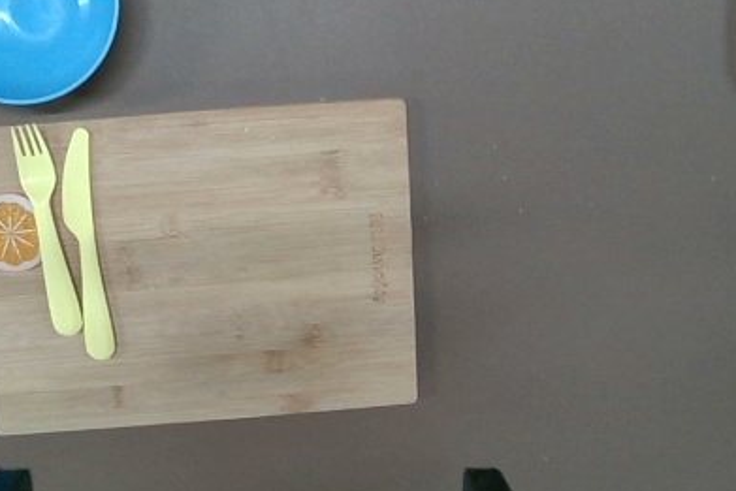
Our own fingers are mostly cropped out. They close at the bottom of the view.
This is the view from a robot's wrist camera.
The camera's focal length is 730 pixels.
Gripper-frame vertical error to the wooden cutting board at (x=255, y=224)?
=> You need 0.018m up.
depth of the wooden cutting board at (x=255, y=224)
=> Somewhere near 0.538m.
